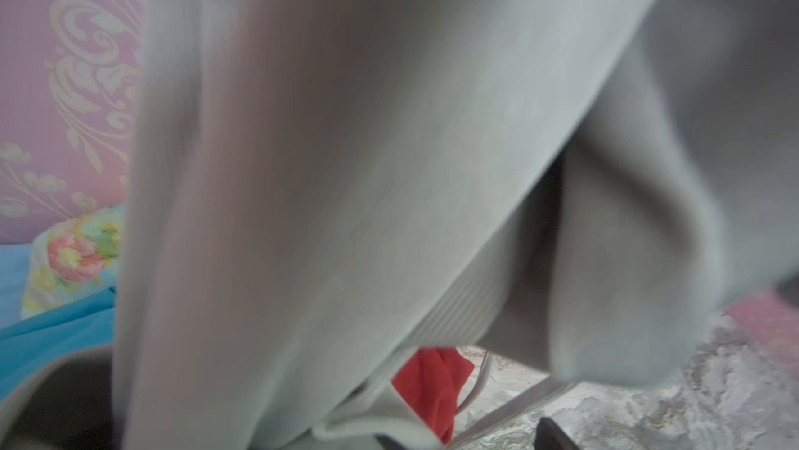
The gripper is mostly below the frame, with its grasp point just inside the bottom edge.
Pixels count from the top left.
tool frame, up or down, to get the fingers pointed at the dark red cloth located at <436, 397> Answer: down
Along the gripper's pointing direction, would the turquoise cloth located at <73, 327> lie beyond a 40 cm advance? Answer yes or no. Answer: no
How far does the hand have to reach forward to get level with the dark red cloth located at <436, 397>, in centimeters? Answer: ~12.9 cm
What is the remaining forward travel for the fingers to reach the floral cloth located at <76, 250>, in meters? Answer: ~0.195 m
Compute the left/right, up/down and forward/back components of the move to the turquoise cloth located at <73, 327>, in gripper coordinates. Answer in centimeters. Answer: 30.9 cm to the left, then 8.0 cm down, then 15.5 cm forward
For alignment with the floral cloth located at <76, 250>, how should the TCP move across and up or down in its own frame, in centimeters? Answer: 32.1 cm to the left, then 2.9 cm down
